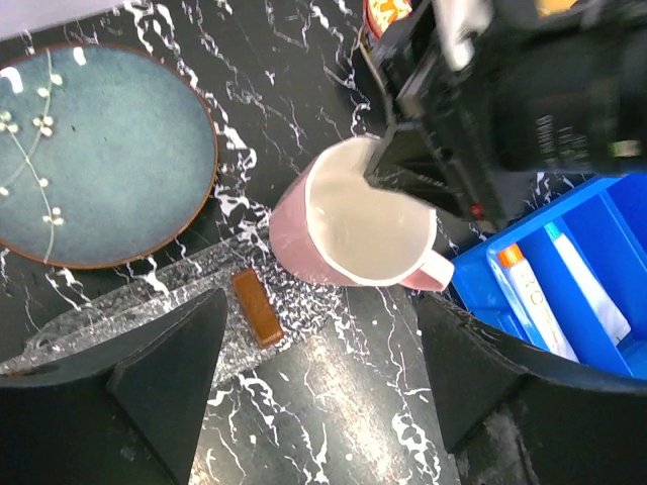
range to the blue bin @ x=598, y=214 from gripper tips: 409 mm
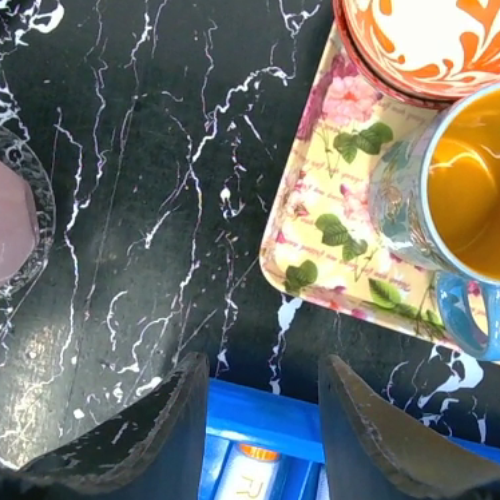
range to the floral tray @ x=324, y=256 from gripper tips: 196 mm
